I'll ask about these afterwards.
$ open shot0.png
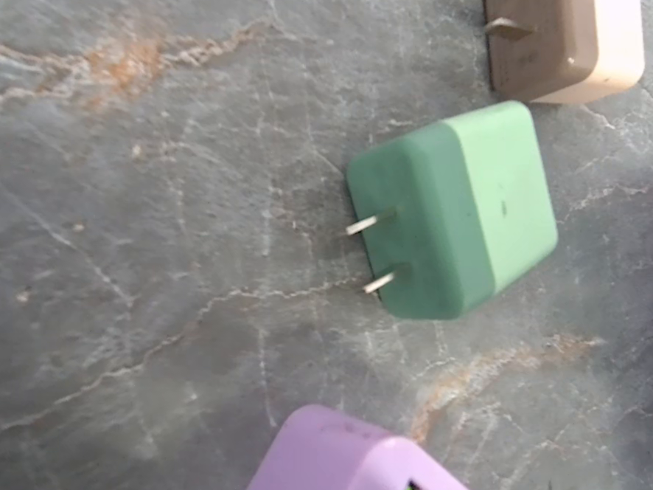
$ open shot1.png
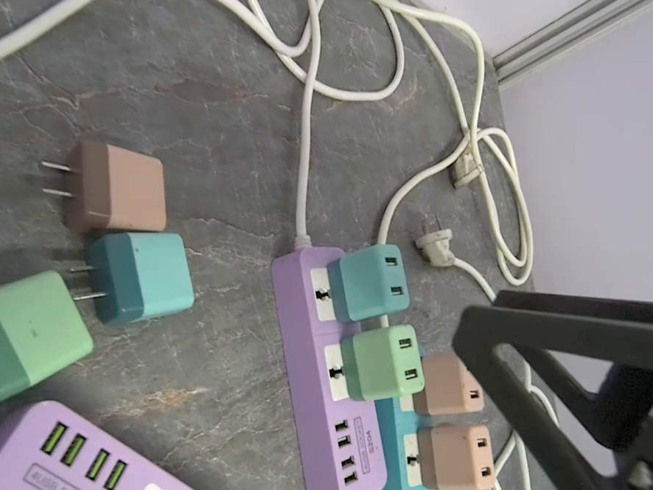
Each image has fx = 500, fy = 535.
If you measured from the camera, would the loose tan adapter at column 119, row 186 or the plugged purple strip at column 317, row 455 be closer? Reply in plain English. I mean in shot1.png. Comparing the loose tan adapter at column 119, row 186 and the plugged purple strip at column 317, row 455, the smaller distance from the camera belongs to the loose tan adapter.
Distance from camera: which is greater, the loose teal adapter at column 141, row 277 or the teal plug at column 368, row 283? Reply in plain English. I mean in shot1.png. Seen from the camera, of the loose teal adapter at column 141, row 277 and the teal plug at column 368, row 283 the further one is the teal plug.
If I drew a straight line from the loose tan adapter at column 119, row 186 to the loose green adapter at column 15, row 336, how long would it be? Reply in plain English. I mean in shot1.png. Between the loose tan adapter at column 119, row 186 and the loose green adapter at column 15, row 336, the distance is 0.087 m.
